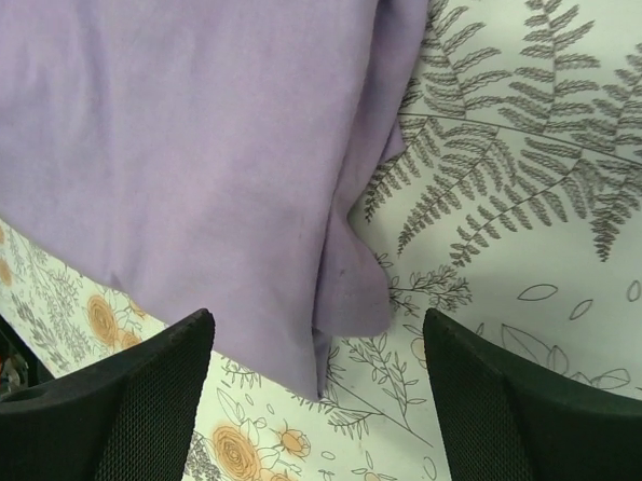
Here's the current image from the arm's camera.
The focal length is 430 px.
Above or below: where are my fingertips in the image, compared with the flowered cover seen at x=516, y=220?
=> The fingertips appear below the flowered cover seen at x=516, y=220 in the image.
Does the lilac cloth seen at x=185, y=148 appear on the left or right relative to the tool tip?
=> Easy: left.
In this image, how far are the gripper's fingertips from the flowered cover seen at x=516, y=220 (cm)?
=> The flowered cover is 7.4 centimetres away.
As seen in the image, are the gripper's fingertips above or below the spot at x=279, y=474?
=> In the image, the gripper's fingertips are above the spot at x=279, y=474.
